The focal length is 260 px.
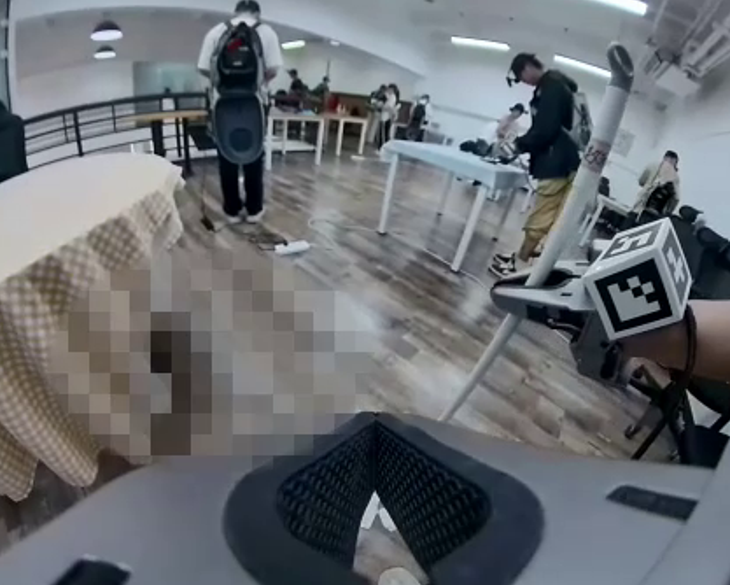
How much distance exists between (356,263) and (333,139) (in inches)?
178.26

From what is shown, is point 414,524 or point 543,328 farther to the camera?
point 543,328

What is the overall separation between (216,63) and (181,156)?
2.488 meters

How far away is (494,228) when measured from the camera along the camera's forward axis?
2.884 meters

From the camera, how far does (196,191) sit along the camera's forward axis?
2353 millimetres

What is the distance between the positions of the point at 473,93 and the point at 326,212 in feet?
17.882

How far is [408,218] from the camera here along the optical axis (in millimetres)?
2589

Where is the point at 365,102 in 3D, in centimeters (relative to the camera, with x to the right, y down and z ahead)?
(-1.8, -410.6, 499.3)

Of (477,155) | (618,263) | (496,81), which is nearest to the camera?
(618,263)

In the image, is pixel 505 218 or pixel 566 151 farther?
pixel 505 218

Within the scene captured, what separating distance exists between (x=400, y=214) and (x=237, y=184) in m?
1.550

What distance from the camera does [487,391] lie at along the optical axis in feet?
3.515

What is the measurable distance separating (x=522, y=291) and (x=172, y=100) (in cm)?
443.9

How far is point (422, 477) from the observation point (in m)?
0.076

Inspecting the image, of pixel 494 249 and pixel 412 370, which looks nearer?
pixel 412 370

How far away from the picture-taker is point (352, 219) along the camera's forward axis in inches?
90.82

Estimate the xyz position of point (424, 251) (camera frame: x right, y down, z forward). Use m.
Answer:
(0.472, -0.327, 2.059)

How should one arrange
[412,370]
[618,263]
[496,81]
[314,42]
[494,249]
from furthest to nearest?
[496,81]
[314,42]
[494,249]
[412,370]
[618,263]

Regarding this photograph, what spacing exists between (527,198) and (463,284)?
357.0 centimetres

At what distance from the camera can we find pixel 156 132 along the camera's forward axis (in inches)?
88.30

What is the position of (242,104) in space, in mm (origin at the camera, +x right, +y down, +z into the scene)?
(-753, -1143, 1333)

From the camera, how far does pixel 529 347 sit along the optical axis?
1.334m

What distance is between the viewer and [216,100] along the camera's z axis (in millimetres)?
1251
